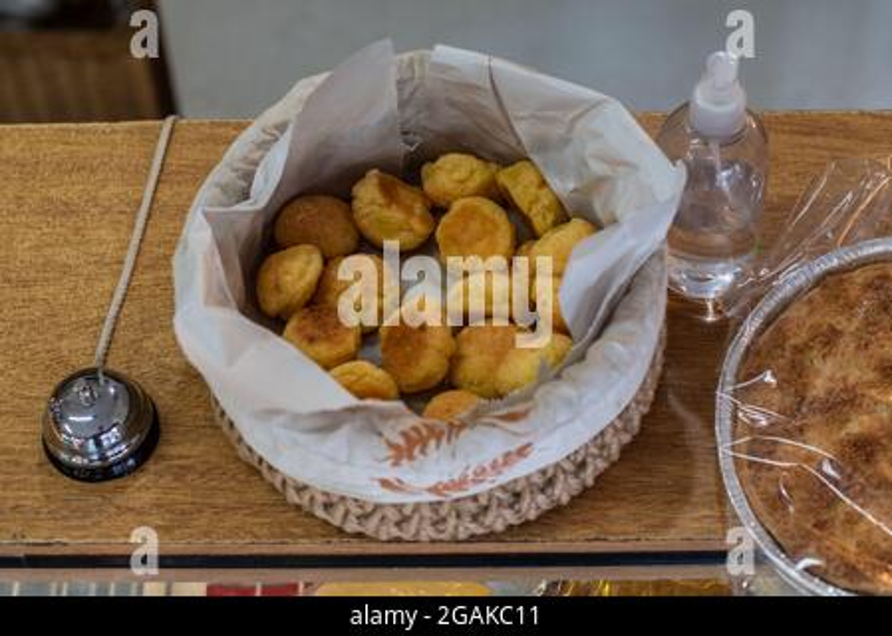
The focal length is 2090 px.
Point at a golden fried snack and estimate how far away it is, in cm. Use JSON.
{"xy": [318, 225], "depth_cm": 152.2}
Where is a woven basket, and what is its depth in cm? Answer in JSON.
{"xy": [477, 505], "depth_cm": 140.9}
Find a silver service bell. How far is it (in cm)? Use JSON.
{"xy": [100, 426], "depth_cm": 145.7}
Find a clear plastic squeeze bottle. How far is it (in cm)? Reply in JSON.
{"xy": [716, 185], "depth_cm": 156.2}
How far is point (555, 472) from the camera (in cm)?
141.1
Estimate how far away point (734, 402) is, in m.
1.466
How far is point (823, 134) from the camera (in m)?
1.622
